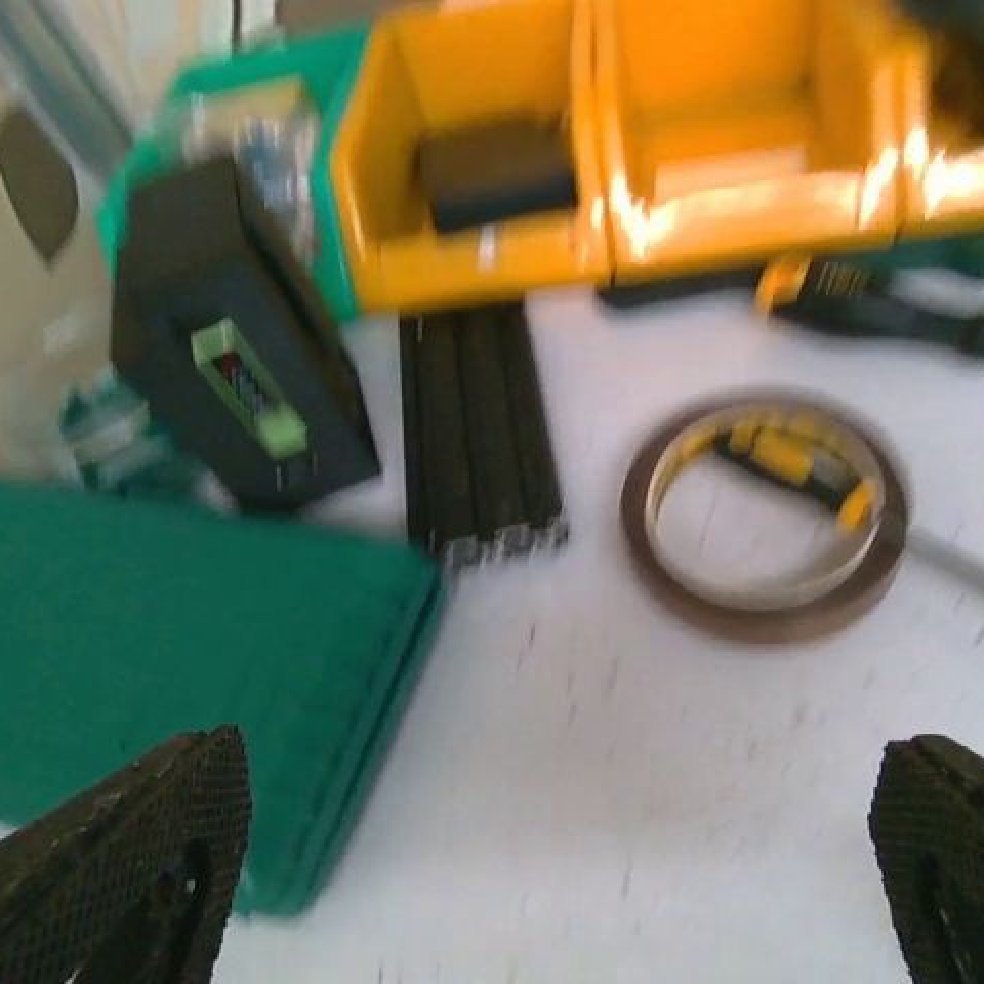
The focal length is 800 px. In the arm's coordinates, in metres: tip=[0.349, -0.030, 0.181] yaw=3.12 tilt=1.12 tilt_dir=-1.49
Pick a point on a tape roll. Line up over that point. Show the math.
Tape roll: at (849, 589)
Going straight down, the gripper lands at: (689, 978)
Gap right in the image ≈ 0.063 m
Gap up in the image ≈ 0.105 m
Image right, in the arm's axes = (cos(yaw), sin(yaw)) = (cos(3.12), sin(3.12)) = (-1.000, 0.022)
Image up, in the arm's axes = (-sin(yaw), cos(yaw)) = (-0.022, -1.000)
Move = gap right × image right + gap up × image up = 0.063 × (-1.000, 0.022) + 0.105 × (-0.022, -1.000) = (-0.065, -0.104) m
New position = tip + move = (0.349, -0.030) + (-0.065, -0.104) = (0.284, -0.134) m
Length of the move = √((-0.065)² + (-0.104)²) = 0.123 m
Lined up before the move (within 0.02 m)? 0.123 ≥ 0.02, so no
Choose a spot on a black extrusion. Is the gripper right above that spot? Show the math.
Black extrusion: at (480, 466)
Going straight down, the gripper lands at: (689, 978)
Gap right in the image ≈ -0.065 m
Gap up in the image ≈ 0.176 m
Image right, in the arm's axes = (cos(yaw), sin(yaw)) = (cos(3.12), sin(3.12)) = (-1.000, 0.022)
Image up, in the arm's axes = (-sin(yaw), cos(yaw)) = (-0.022, -1.000)
Move = gap right × image right + gap up × image up = -0.065 × (-1.000, 0.022) + 0.176 × (-0.022, -1.000) = (0.061, -0.177) m
New position = tip + move = (0.349, -0.030) + (0.061, -0.177) = (0.410, -0.207) m
Length of the move = √(0.061² + (-0.177)²) = 0.187 m
Lined up (within 0.02 m)? 0.187 ≥ 0.02, so no
